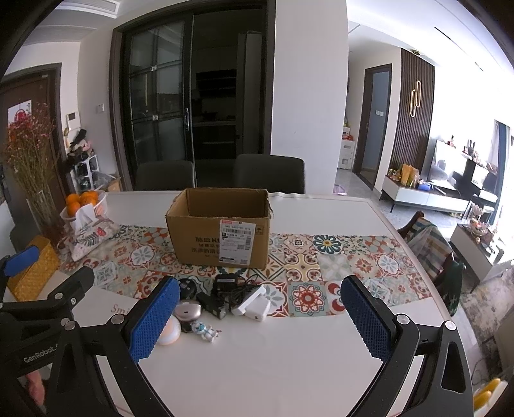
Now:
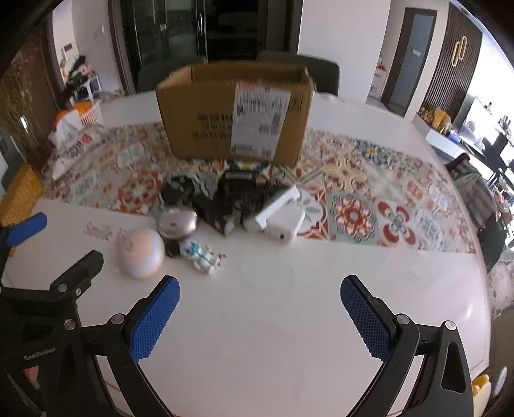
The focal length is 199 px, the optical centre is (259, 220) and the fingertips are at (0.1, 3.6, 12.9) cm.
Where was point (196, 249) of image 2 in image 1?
[202, 327]
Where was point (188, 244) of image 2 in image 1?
[197, 324]
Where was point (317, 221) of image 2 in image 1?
[280, 305]
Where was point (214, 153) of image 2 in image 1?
[208, 262]
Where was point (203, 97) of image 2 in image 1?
[199, 226]
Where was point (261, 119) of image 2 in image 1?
[238, 241]
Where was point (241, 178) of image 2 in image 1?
[227, 281]
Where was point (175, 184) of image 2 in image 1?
[183, 285]
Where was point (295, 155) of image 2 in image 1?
[264, 261]
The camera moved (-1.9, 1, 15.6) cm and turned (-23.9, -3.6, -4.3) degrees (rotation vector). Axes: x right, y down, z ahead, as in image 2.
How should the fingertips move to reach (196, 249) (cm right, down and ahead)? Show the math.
Same point in image 1: (202, 327)
Lens distortion: too large to triangulate
Estimated depth ≈ 22.6 cm
Right of the camera ≈ -7.6 cm
Down from the camera ≈ 3.4 cm
Offset = (right, down, depth) - fingertips = (-7.6, 3.4, 22.6) - (0.1, 3.6, 12.9) = (-7.7, -0.2, 9.7) cm
Would the fingertips close on that exact spot? no
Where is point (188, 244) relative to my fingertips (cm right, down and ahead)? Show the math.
Same point in image 1: (197, 324)
Lens distortion: too large to triangulate
Estimated depth ≈ 22.7 cm
Right of the camera ≈ -8.6 cm
Down from the camera ≈ 2.8 cm
Offset = (right, down, depth) - fingertips = (-8.6, 2.8, 22.7) - (0.1, 3.6, 12.9) = (-8.7, -0.8, 9.8) cm
Would the fingertips close on that exact spot? no
